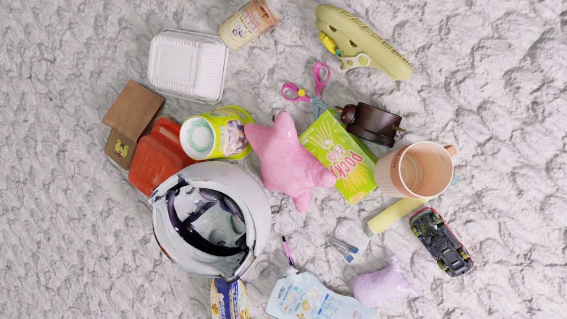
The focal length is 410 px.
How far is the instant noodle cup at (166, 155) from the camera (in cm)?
86.2
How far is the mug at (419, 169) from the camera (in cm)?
63.0
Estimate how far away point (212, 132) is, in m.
0.71
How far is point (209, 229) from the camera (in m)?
0.70
